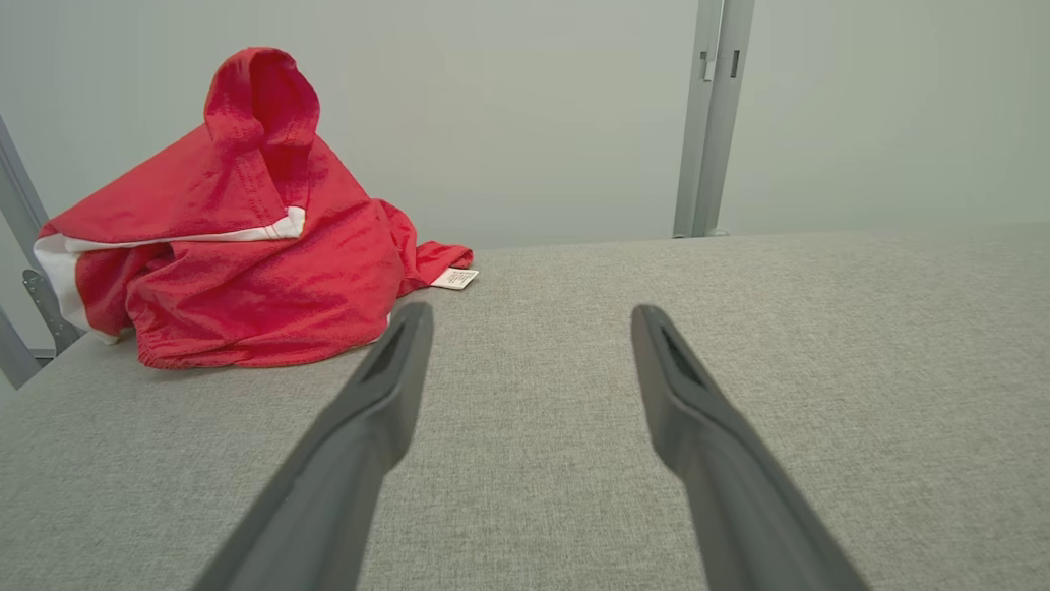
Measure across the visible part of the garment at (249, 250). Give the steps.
Real size: about 18.1 cm
Edge pixels: (139, 351), (343, 166)
Apparent size = sqrt((343 - 139)^2 + (351 - 166)^2) = 275 px
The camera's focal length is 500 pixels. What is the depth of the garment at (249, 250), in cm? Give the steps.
Distance = focal length * real size / apparent size = 500 * 18.1 / 275 = 32.9 cm
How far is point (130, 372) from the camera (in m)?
0.328
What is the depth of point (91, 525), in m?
0.223
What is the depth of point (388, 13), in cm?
62.3
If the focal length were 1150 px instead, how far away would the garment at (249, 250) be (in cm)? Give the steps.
Distance = focal length * real size / apparent size = 1150 * 18.1 / 275 = 75.7 cm
